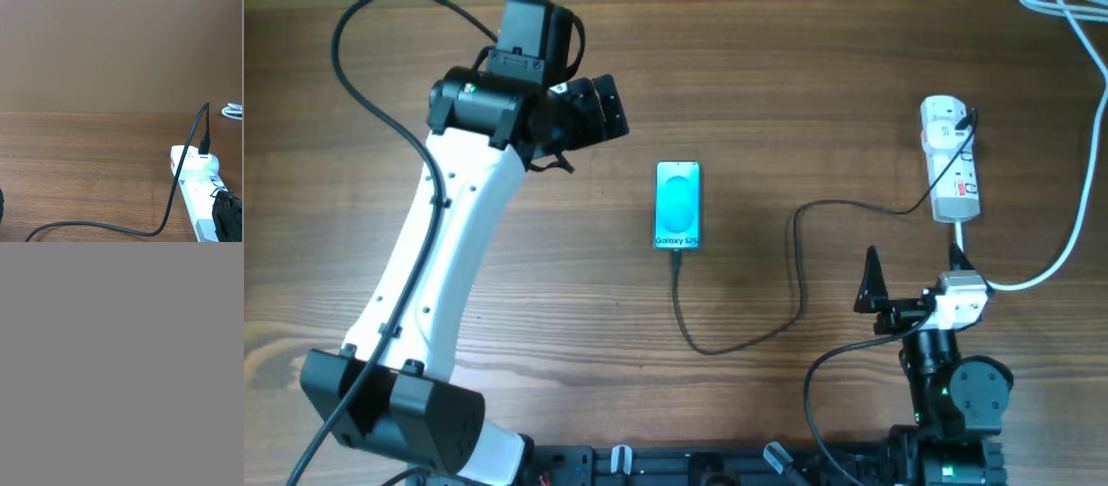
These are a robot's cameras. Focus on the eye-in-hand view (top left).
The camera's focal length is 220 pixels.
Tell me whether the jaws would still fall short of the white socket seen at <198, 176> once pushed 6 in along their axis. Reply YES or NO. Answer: YES
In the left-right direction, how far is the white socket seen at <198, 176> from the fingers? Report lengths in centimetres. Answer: 14 cm to the right
